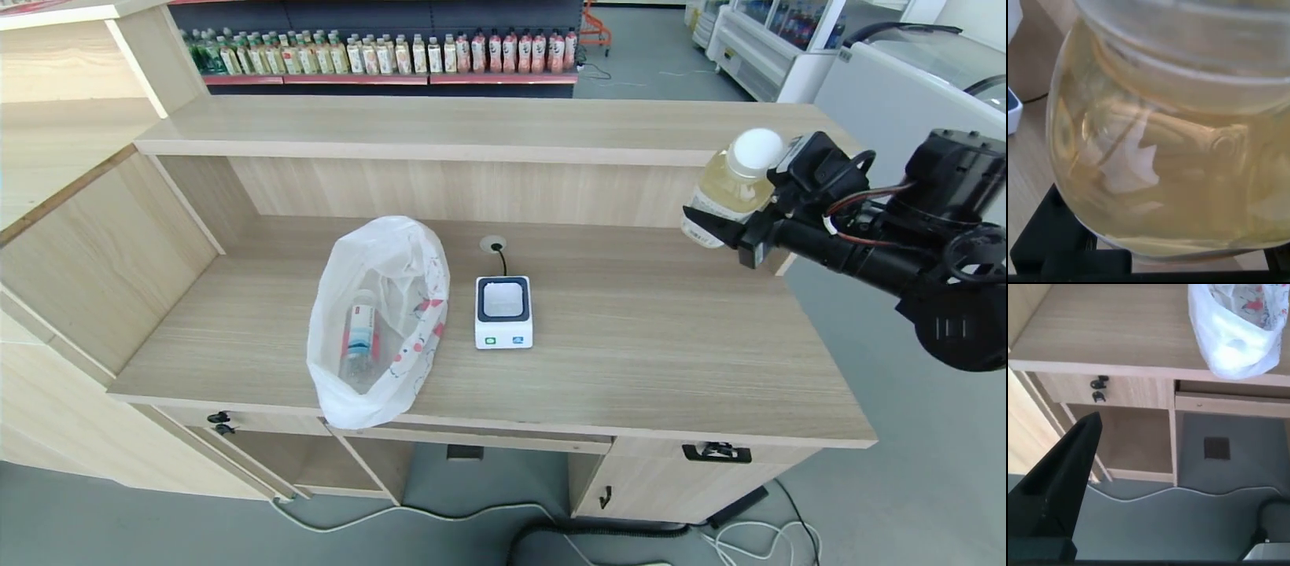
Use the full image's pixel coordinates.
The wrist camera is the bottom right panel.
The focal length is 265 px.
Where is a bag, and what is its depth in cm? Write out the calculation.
Pixel: (1238, 323)
Endpoints: (1194, 332), (1282, 332)
Span in pixels = 1282 - 1194 = 88 px
True span ~ 13.8 cm
Depth = focal length * true span / span in pixels = 265 * 13.8 / 88 = 41.6 cm
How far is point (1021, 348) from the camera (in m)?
0.51
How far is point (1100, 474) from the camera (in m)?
1.10
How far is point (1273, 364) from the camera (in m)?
0.45
